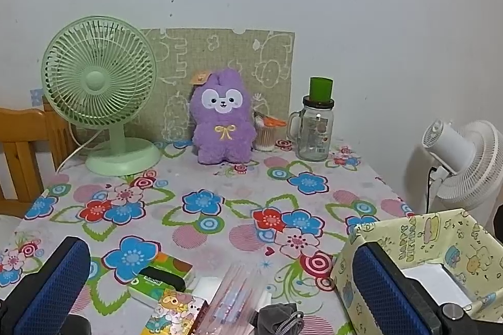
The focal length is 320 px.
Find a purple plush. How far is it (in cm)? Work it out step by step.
Pixel: (221, 103)
Edge pixels: (194, 119), (250, 114)
Size in the image = sqrt((250 - 194)^2 + (119 - 114)^2) = 56 px
True size ≈ 12.5 cm
Distance from the camera = focal length * true size / size in the image = 320 * 12.5 / 56 = 71.4 cm
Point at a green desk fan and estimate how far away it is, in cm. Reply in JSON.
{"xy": [98, 64], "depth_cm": 50.4}
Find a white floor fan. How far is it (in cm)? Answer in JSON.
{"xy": [470, 154], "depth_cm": 69.2}
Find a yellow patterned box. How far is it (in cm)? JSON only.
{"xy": [455, 236], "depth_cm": 34.5}
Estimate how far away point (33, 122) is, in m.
0.720
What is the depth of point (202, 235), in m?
0.469
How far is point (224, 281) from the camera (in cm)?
33.1
